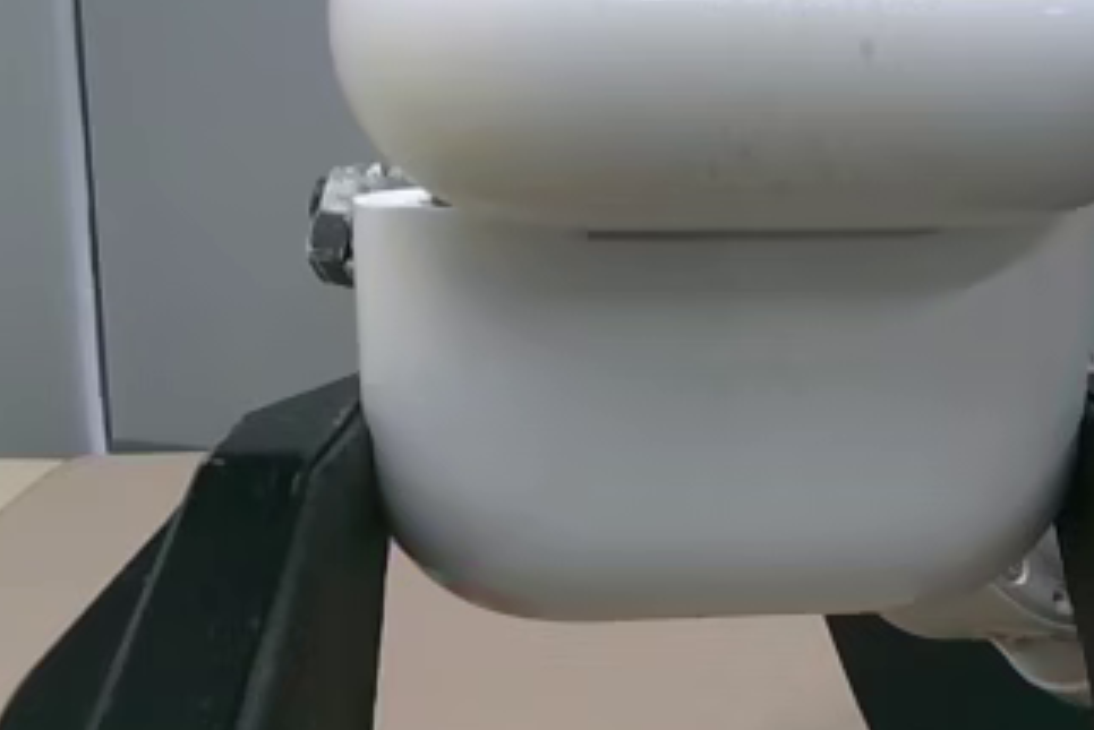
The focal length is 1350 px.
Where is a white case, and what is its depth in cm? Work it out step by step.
Location: (742, 256)
Edge pixels: (353, 230), (1090, 246)
Apparent span = √((1090 − 353)² + (246 − 230)²) = 737 px
Real span ≈ 4.6 cm
Depth = focal length × real span ÷ apparent span = 1350 × 4.6 ÷ 737 = 8.4 cm
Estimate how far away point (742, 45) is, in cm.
6.7
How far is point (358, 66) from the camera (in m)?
0.070
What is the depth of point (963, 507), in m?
0.087
